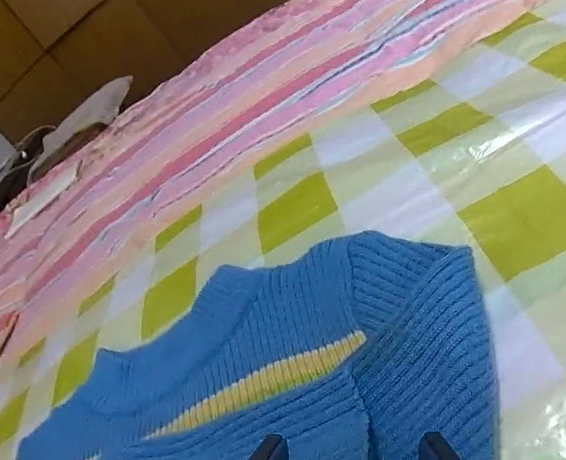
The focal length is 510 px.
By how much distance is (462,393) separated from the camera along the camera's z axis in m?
0.165

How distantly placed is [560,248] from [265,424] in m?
0.144

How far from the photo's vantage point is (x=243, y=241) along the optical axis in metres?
0.347

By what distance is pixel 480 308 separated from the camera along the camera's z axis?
185 mm

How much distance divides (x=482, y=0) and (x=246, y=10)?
167.6cm

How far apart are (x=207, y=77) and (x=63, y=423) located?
64.9 cm

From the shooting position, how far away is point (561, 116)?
25.6 centimetres

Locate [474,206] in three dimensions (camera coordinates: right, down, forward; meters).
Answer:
(0.095, -0.014, 0.246)

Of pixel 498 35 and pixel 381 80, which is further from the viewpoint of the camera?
pixel 381 80

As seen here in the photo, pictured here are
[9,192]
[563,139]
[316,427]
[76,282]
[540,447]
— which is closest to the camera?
[540,447]

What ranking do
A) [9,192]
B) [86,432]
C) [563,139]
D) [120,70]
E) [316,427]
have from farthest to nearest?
[120,70] → [9,192] → [86,432] → [563,139] → [316,427]

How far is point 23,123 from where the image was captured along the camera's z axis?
2.077 m

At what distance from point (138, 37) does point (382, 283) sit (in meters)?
2.020

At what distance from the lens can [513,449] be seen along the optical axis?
0.492ft

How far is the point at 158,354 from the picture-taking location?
29.9 centimetres

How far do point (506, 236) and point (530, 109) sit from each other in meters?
0.105

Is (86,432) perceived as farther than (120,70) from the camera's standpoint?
No

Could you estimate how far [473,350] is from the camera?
0.174 m

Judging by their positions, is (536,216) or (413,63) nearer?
(536,216)

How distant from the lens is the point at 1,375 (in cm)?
51.7

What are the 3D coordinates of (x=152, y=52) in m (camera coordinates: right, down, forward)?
(-0.549, -0.746, 2.001)

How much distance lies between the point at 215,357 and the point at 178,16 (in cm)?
195.8

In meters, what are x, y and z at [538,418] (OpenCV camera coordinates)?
(0.088, 0.064, 0.153)
